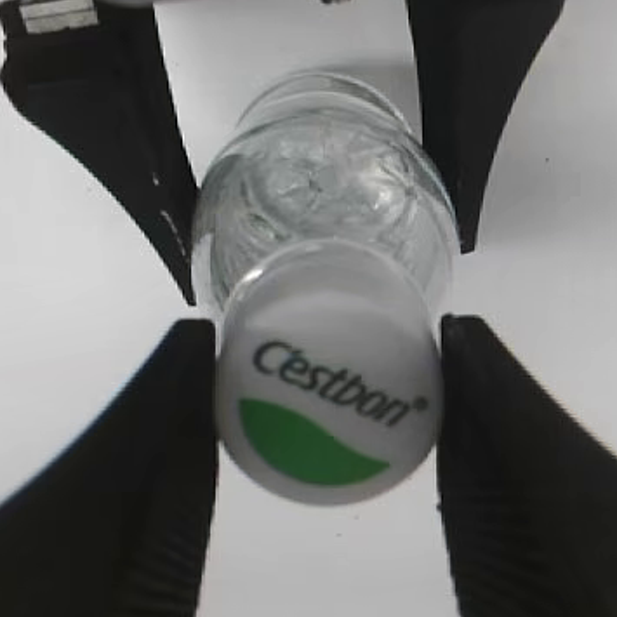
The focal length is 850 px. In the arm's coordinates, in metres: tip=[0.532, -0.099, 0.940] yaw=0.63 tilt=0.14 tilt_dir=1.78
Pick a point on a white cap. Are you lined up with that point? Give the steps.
White cap: at (325, 400)
Going straight down, the gripper lands at: (329, 388)
Offset right in the picture ≈ -0.001 m
Offset up in the picture ≈ 0.006 m
Picture right, in the arm's axes = (cos(yaw), sin(yaw)) = (cos(0.63), sin(0.63)) = (0.808, 0.589)
Picture up, in the arm's axes = (-sin(yaw), cos(yaw)) = (-0.589, 0.808)
Move = offset right × picture right + offset up × picture up = -0.001 × (0.808, 0.589) + 0.006 × (-0.589, 0.808) = (-0.004, 0.004) m
New position = tip + move = (0.532, -0.099) + (-0.004, 0.004) = (0.528, -0.095) m
Distance to move = √((-0.004)² + 0.004²) = 0.006 m
Lined up (within 0.02 m)? 0.006 < 0.02, so yes
